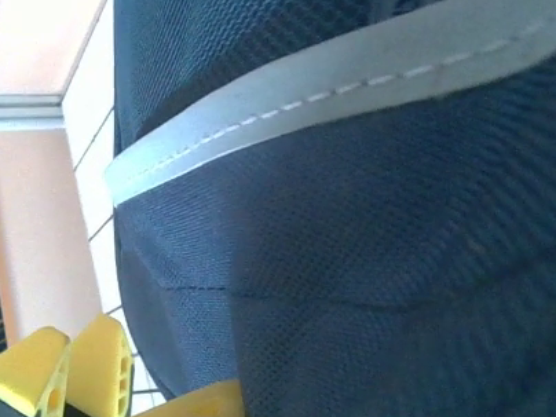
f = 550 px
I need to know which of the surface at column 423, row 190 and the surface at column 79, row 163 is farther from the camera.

the surface at column 79, row 163

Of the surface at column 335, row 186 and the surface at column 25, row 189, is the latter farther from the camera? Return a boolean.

true

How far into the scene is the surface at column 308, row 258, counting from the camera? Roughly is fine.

7 centimeters

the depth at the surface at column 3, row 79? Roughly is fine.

70 centimeters

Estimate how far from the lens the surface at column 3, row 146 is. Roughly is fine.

76 centimeters

